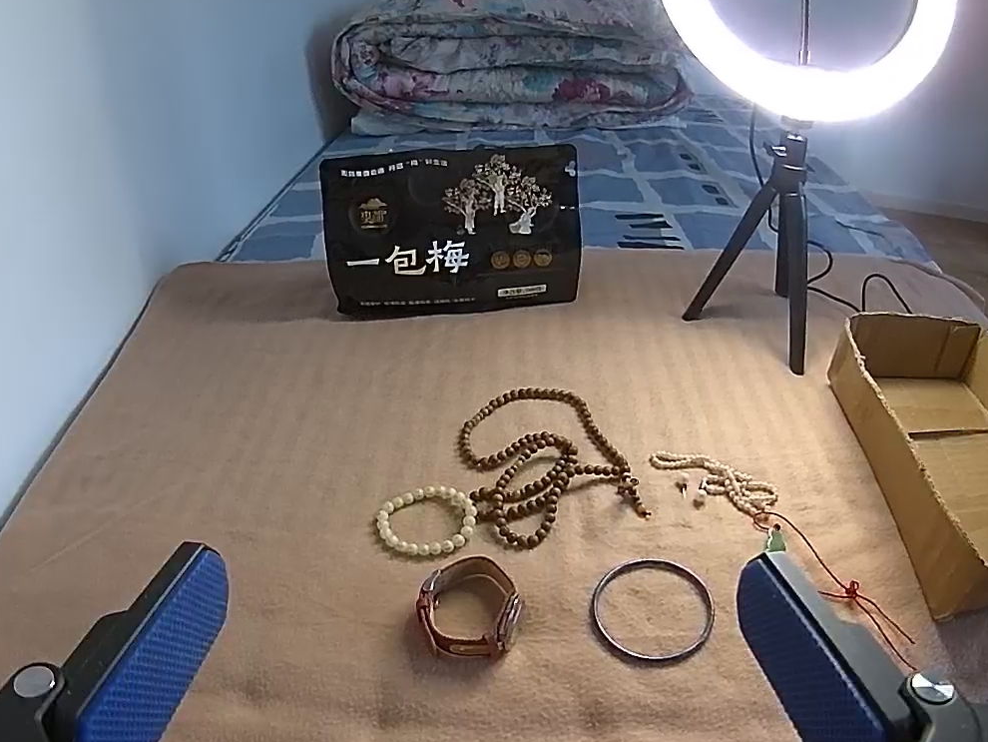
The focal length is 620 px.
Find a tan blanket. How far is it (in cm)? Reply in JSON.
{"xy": [294, 447], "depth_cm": 44.9}
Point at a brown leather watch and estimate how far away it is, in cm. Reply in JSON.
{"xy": [471, 609], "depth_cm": 33.5}
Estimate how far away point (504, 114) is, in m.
1.160
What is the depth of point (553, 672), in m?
0.300
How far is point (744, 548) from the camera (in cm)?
35.3
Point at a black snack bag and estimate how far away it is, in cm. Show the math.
Pixel: (454, 233)
Edge pixels: (323, 239), (581, 221)
Size in the image = √((581 - 323)² + (239 - 221)²) = 259 px
True size ≈ 24.0 cm
Distance from the camera = focal length · true size / size in the image = 620 · 24.0 / 259 = 57.5 cm
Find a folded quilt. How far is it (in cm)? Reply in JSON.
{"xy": [504, 53], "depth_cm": 108.8}
